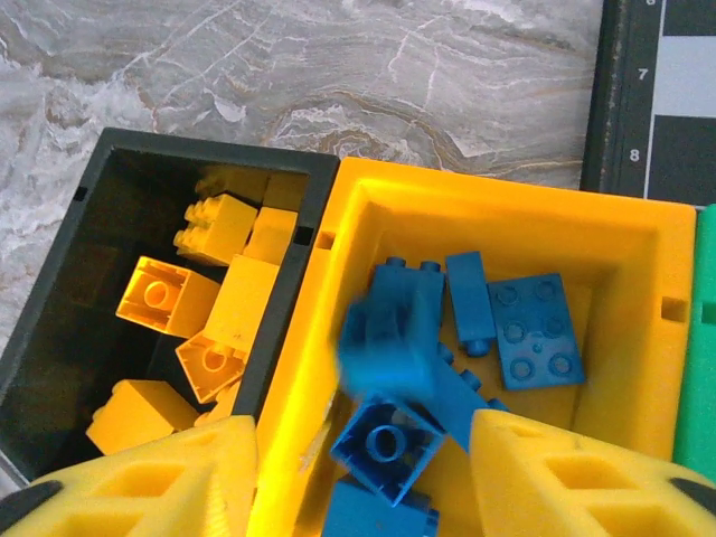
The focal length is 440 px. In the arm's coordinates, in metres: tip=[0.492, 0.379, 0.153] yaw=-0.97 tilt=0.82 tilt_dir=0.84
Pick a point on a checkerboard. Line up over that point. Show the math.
Checkerboard: pixel (672, 78)
Going straight down, the gripper lands at: (415, 429)
Error right in the image ≈ 0.119 m
Error up in the image ≈ 0.139 m
Image right, in the arm's axes = (cos(yaw), sin(yaw)) = (cos(-0.97), sin(-0.97)) = (0.565, -0.825)
Image up, in the arm's axes = (-sin(yaw), cos(yaw)) = (0.825, 0.565)
Move = error right × image right + error up × image up = 0.119 × (0.565, -0.825) + 0.139 × (0.825, 0.565) = (0.182, -0.020) m
Target = tip + move = (0.492, 0.379) + (0.182, -0.020) = (0.674, 0.359) m
Length of the move = √(0.182² + (-0.020)²) = 0.183 m
Lined up to begin with (within 0.02 m)? 0.183 ≥ 0.02, so no
